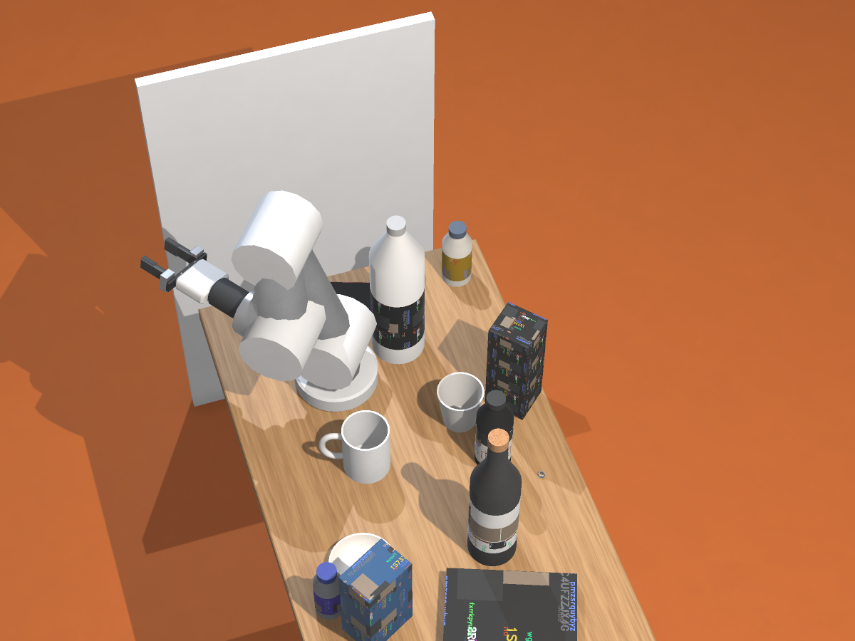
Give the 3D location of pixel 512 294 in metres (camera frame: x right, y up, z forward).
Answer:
(0.185, 0.057, 3.900)

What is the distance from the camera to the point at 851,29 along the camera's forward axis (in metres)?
4.403

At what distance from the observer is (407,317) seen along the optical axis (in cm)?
287.9

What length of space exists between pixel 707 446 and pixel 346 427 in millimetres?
1108

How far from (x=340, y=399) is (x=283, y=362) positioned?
0.188 metres

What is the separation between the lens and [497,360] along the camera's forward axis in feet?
9.250

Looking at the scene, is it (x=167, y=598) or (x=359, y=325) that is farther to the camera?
(x=167, y=598)

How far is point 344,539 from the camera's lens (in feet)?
9.029

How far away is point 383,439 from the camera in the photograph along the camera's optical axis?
2843 millimetres

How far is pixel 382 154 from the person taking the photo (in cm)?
329.8

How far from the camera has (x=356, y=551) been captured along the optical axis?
275.6 cm

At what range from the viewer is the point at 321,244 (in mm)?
3443

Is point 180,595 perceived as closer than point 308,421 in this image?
No

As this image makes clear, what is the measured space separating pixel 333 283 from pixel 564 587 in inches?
27.72

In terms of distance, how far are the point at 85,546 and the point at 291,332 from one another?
3.342 feet

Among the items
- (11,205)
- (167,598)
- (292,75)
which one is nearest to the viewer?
(292,75)

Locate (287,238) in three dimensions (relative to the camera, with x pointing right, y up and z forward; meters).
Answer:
(-0.208, 0.121, 2.665)

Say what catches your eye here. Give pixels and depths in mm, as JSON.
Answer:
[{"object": "bottle", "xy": [457, 255], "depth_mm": 3008}]
